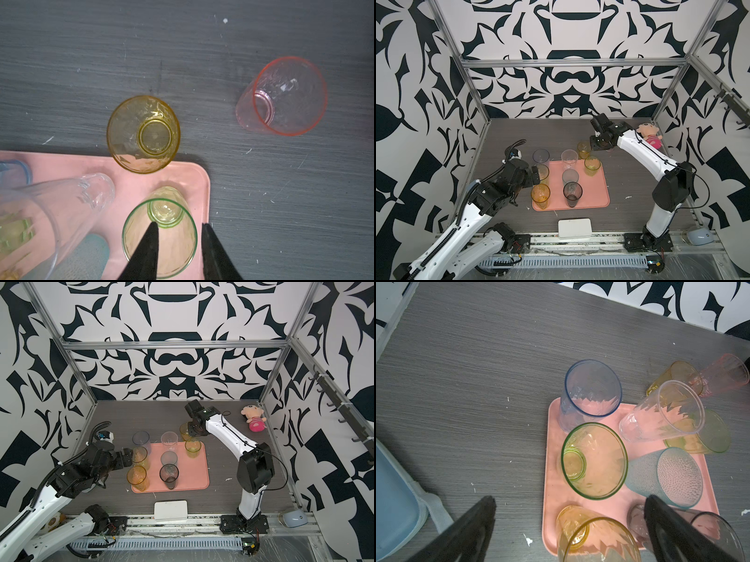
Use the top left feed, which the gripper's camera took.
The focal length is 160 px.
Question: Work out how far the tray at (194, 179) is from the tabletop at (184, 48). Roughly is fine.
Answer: About 8 in.

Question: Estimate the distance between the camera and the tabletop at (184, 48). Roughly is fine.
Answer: About 11 in from the camera.

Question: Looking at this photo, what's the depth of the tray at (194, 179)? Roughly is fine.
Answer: Estimated at 10 in.

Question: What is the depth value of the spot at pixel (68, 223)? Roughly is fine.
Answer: I'd estimate 5 in.

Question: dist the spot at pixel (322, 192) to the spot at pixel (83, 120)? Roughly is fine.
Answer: Looks like 17 in.

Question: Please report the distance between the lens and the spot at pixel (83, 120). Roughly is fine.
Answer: About 10 in.

